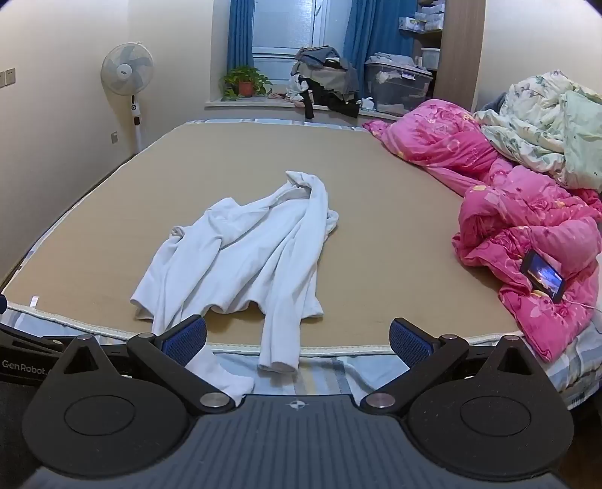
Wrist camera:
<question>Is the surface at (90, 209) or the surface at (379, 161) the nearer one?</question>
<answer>The surface at (90, 209).</answer>
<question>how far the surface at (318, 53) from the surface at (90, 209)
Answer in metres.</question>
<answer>2.28 metres.</answer>
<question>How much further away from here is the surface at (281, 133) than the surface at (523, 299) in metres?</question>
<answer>0.89 metres.</answer>
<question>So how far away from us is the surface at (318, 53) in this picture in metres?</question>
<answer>2.04 metres.</answer>
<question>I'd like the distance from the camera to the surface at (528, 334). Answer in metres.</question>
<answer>0.46 metres.</answer>
